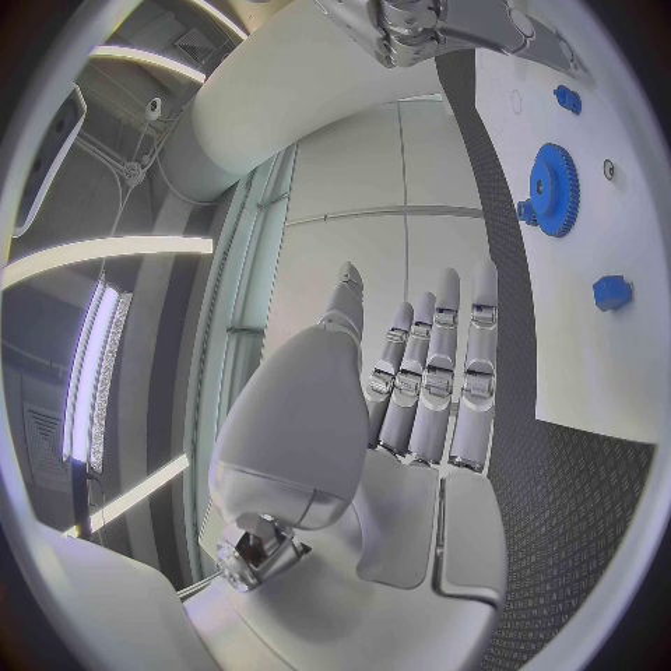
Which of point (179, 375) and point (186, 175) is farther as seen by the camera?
point (179, 375)

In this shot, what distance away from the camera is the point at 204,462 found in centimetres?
162.0

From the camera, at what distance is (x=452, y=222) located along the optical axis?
80.0cm

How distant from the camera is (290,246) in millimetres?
1199

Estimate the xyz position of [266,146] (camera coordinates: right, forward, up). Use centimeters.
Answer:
(-51.0, 104.2, 110.1)

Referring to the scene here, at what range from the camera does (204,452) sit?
163.7 cm

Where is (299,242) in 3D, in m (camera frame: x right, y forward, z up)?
(-0.247, 1.167, 0.500)

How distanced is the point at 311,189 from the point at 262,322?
1.05m

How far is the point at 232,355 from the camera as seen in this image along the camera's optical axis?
6.178ft

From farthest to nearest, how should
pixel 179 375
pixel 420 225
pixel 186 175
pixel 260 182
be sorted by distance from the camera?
pixel 260 182 → pixel 179 375 → pixel 186 175 → pixel 420 225

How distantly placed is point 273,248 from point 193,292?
0.90 metres

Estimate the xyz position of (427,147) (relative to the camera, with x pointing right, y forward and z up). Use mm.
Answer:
(540, 849, 919)

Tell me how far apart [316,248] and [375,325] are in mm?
537

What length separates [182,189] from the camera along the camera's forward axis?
3.863ft

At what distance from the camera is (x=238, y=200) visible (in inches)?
63.05

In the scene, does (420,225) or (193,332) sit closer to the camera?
(420,225)

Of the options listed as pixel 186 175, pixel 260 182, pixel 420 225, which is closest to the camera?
pixel 420 225

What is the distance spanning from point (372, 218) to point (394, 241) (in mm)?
178

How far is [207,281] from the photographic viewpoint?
1516mm

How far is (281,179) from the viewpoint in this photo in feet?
6.03

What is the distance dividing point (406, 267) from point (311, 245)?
0.59m

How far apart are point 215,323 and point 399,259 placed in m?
1.80

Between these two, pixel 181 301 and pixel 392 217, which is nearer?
pixel 392 217
